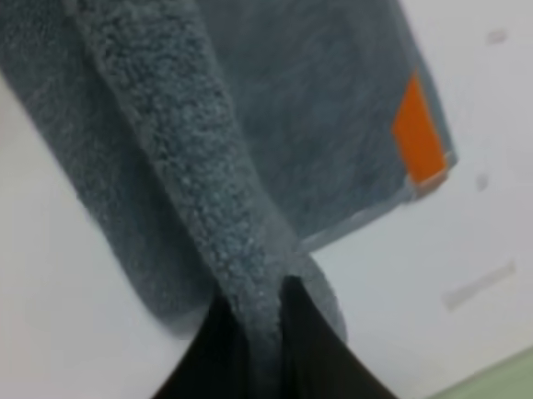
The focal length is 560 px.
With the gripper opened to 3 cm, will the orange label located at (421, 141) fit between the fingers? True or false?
True
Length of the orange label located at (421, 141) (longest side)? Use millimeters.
42
